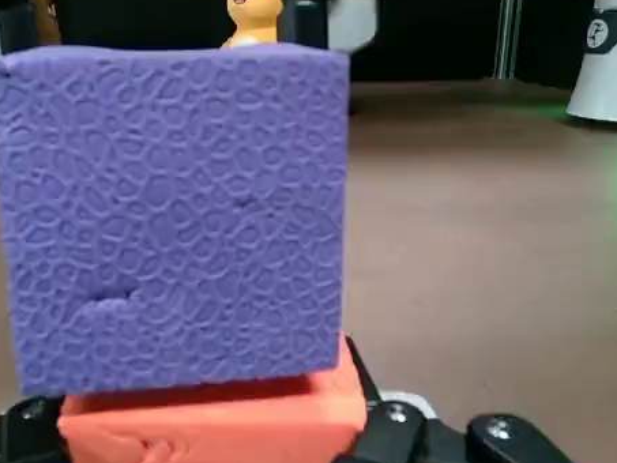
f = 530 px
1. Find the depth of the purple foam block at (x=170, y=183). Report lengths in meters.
~0.083 m.
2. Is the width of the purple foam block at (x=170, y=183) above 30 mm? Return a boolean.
True
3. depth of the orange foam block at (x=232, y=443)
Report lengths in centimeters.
~9.6 cm.
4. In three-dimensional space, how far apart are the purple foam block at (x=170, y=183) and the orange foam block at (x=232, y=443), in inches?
~2.0 in.
